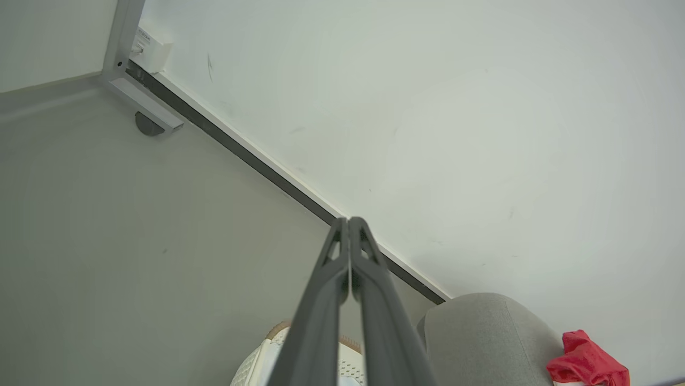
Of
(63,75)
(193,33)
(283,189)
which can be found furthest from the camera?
(283,189)

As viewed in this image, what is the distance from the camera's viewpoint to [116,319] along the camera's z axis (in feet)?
1.274

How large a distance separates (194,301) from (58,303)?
0.190 m

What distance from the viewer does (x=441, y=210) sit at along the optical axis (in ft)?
2.550

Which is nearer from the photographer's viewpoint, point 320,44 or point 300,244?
point 320,44

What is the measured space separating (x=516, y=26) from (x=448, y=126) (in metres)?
0.234

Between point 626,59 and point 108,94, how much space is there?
3.831 feet

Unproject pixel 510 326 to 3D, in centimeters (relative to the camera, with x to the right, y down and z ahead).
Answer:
(36.8, 26.5, 55.8)

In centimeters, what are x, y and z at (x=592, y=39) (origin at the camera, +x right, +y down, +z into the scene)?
(51.0, -34.1, 49.7)

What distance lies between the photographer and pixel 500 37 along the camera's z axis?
525 mm

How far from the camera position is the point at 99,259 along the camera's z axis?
1.366 ft

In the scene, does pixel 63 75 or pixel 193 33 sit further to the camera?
pixel 193 33

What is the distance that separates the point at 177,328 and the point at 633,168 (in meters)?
1.082

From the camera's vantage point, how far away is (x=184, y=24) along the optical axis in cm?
59.4

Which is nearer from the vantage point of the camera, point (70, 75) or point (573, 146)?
point (70, 75)

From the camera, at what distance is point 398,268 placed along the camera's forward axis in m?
0.922

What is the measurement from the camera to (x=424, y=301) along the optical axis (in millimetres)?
959

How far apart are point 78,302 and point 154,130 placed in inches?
15.79

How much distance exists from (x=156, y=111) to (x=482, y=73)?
74.0 centimetres

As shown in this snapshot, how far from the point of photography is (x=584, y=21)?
483 mm

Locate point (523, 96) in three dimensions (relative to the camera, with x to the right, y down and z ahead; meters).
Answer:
(0.412, -0.250, 0.579)

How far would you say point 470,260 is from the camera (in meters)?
0.869

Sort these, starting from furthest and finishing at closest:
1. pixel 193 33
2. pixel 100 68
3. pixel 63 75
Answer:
pixel 193 33, pixel 100 68, pixel 63 75
